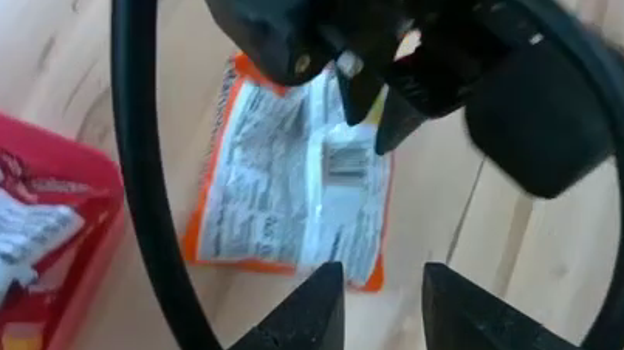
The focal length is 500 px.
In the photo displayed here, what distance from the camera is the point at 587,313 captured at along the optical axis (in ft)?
1.065

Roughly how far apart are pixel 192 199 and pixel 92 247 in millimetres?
83

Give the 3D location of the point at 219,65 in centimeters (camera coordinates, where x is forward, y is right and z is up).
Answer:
(31.2, -5.6, 6.6)

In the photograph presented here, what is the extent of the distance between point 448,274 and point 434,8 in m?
0.102

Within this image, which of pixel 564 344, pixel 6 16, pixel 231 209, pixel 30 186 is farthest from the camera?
pixel 6 16

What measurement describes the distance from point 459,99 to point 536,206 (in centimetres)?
20.3

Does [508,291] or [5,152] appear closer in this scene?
[5,152]

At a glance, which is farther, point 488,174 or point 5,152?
point 488,174

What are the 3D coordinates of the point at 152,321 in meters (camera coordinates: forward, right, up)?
(0.274, -0.087, -0.080)

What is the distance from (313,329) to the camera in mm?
72

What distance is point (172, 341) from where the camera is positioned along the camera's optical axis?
27.4cm

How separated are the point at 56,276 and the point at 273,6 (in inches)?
6.13

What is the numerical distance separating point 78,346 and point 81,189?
0.324 feet

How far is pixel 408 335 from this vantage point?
29.9cm

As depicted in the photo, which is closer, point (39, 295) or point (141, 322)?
point (39, 295)

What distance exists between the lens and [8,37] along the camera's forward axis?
0.291 meters

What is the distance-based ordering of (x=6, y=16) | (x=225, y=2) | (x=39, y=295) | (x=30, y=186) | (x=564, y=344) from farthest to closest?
(x=6, y=16) → (x=30, y=186) → (x=39, y=295) → (x=225, y=2) → (x=564, y=344)

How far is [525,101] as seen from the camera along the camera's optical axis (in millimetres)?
138

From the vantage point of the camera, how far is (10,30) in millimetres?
292

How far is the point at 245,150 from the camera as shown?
269 millimetres

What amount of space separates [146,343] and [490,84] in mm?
223

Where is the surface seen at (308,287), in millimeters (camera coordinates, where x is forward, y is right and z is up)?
(90, 0, -20)

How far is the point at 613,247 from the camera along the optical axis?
13.34 inches
